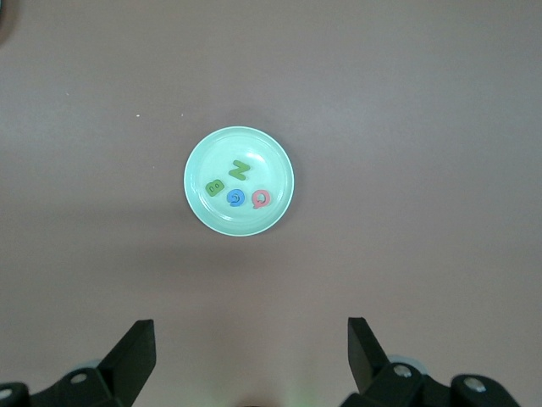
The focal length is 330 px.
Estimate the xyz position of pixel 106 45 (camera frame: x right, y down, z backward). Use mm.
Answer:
(-299, -286, -582)

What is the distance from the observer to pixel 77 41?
1.908ft

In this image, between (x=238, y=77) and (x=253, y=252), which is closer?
(x=238, y=77)

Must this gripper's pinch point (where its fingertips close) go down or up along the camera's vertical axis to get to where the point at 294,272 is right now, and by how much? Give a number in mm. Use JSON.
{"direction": "down", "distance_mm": 72}

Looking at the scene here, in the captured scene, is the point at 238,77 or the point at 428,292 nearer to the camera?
the point at 238,77

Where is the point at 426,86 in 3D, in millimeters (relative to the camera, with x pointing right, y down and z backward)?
(276, -214, -585)

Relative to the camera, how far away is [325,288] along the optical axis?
2.112ft

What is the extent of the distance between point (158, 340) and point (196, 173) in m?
0.35

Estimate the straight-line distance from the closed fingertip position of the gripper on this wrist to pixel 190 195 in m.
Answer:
0.46

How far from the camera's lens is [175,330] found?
0.66 m

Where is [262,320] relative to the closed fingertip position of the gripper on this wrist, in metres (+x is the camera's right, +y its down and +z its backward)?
(-0.009, 0.171, -0.491)

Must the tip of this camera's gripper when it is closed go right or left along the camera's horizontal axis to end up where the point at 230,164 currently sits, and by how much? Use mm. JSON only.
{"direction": "left", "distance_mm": 67}

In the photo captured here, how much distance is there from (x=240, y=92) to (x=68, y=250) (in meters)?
0.45

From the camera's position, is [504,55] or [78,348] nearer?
[504,55]

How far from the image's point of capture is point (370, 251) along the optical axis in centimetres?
63.2

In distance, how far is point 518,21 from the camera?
568mm

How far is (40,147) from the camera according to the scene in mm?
609

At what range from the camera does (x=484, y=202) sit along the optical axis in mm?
615

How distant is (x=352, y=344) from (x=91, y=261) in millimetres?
636

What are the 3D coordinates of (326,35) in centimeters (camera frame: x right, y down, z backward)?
(9.5, -30.0, -57.6)

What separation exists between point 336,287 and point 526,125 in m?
0.46

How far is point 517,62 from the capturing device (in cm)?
57.7

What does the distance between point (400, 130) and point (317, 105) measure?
15.9cm

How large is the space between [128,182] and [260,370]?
45.8 centimetres

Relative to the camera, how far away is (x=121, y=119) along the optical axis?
60.0cm
